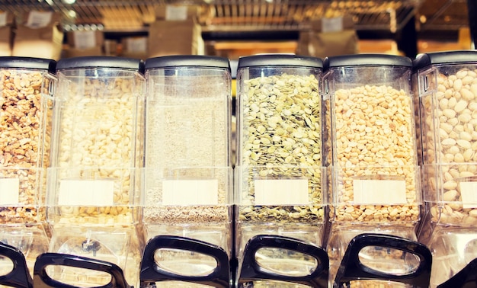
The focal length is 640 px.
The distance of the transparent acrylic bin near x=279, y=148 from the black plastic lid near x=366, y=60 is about 0.25 m.
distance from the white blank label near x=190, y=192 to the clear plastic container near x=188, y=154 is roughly 0.07 m
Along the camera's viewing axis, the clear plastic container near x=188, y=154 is 1.19 m out.
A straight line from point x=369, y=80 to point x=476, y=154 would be 0.24 m long.
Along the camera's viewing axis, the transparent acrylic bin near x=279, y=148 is 1.18 m out.
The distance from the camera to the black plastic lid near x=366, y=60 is 1.23 m.
